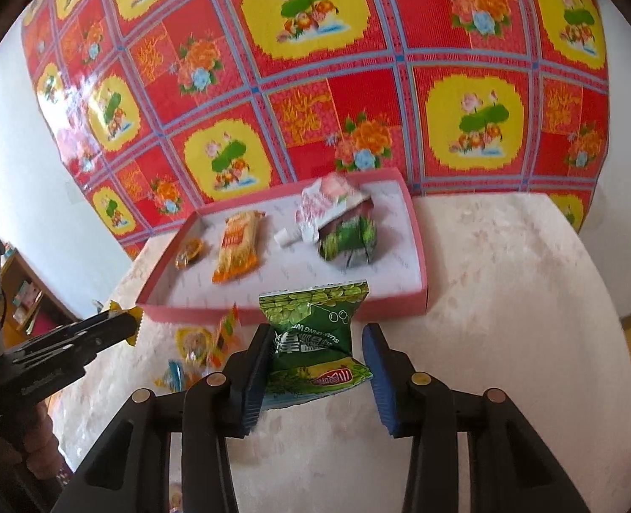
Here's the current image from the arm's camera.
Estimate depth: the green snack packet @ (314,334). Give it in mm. 107
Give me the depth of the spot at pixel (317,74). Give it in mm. 206
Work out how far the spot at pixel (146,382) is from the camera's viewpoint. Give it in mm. 187
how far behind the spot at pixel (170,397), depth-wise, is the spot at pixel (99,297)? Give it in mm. 699
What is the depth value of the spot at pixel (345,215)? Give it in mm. 232
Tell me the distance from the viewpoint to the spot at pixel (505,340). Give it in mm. 133
